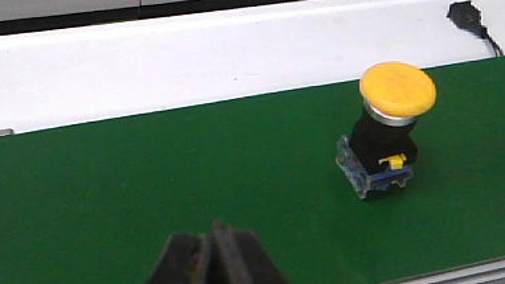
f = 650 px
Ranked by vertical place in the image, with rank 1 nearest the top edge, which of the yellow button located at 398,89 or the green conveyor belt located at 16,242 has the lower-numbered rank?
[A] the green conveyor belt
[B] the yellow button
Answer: [B]
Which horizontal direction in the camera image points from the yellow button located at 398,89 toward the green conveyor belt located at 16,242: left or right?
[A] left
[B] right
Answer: [A]
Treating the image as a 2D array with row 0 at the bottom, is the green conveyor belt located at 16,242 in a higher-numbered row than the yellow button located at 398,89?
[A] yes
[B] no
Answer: [B]
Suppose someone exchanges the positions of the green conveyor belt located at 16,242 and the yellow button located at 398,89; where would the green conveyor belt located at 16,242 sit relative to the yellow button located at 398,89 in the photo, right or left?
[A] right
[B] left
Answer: [A]
